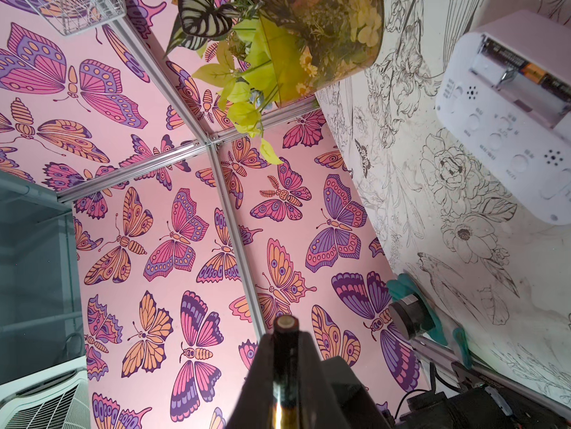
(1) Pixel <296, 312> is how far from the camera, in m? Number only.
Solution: 0.708
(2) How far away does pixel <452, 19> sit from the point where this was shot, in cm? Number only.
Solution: 23.4
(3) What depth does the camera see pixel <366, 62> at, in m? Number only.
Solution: 0.377
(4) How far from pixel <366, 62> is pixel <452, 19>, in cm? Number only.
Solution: 15.4
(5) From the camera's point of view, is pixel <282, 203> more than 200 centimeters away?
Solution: Nope
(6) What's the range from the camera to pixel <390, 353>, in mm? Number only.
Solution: 670
